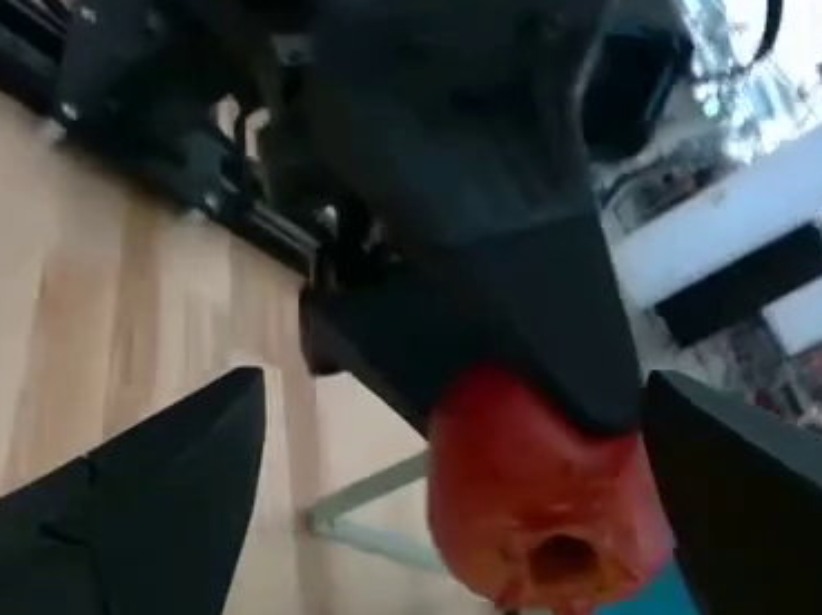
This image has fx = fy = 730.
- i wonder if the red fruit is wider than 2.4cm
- yes
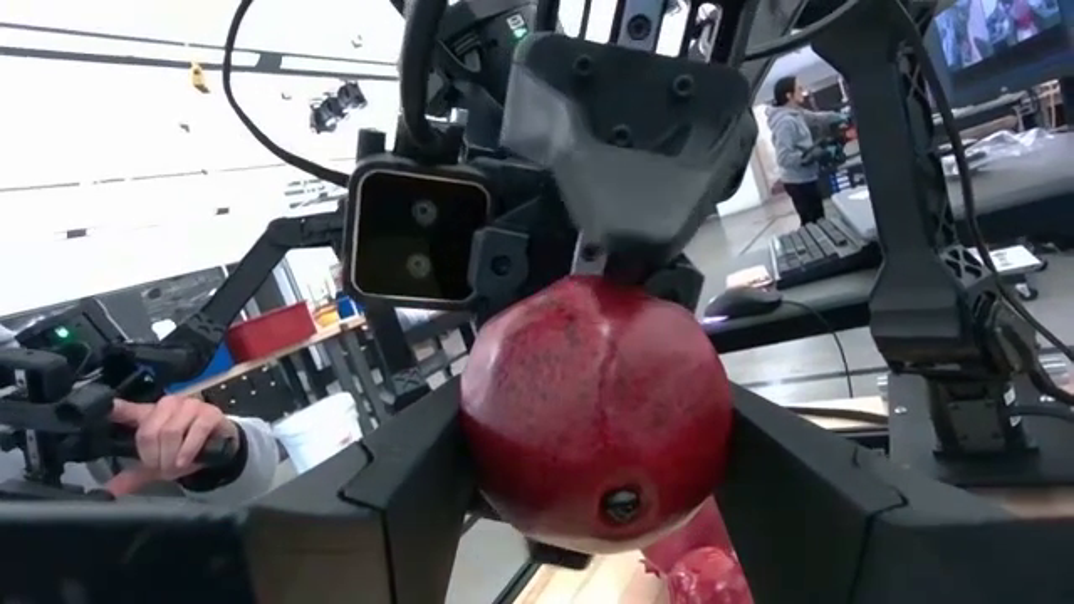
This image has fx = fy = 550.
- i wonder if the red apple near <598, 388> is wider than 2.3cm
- yes
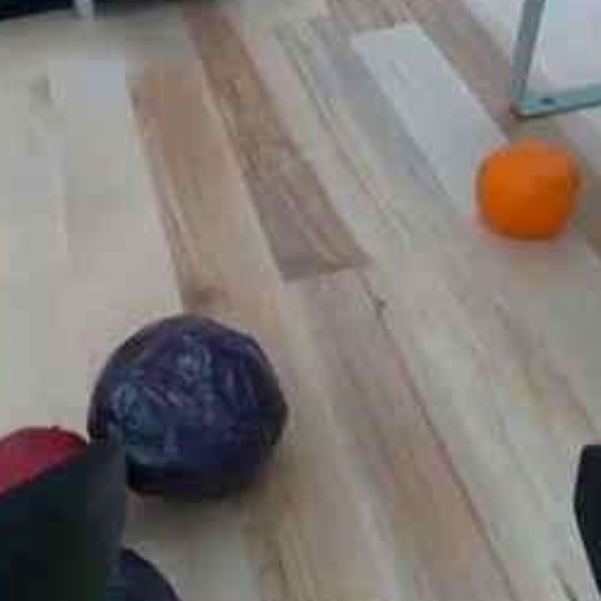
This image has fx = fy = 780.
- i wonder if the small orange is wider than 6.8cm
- no
